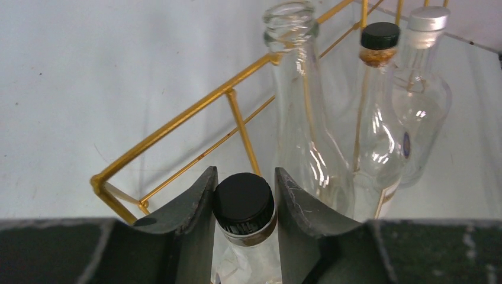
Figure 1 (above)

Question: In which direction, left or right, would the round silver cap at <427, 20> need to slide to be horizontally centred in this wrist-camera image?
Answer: Left.

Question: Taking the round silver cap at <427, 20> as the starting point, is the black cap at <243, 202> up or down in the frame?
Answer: Down.

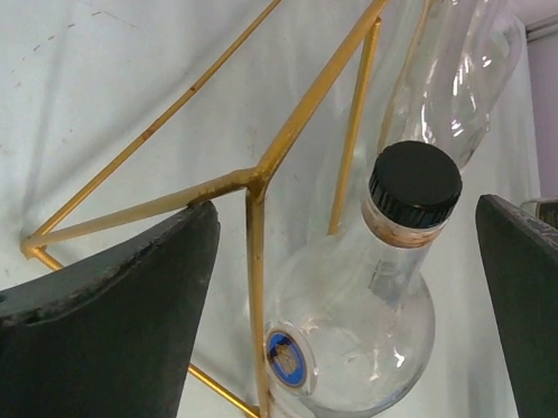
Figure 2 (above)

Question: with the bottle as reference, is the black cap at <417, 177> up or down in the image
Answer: Up.

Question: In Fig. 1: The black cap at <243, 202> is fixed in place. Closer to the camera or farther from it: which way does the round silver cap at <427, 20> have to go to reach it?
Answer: Closer.

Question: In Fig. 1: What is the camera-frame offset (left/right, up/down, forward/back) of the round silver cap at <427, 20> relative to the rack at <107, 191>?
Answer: Right: 23.1 centimeters; up: 13.7 centimeters; forward: 11.5 centimeters.

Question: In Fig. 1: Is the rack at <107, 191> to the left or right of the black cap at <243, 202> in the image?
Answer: Left.

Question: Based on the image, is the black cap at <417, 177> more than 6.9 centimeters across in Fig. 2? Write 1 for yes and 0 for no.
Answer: 0

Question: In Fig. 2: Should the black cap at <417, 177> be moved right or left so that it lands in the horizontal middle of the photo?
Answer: Left.

